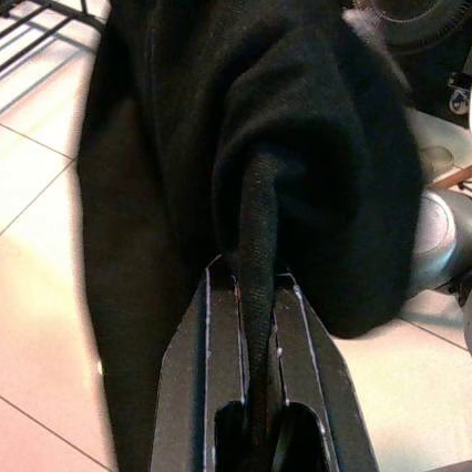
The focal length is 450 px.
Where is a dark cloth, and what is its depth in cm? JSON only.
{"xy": [246, 136], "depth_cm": 9.0}
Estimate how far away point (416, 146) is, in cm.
11.0
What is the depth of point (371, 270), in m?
0.112
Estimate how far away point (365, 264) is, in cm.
11.0
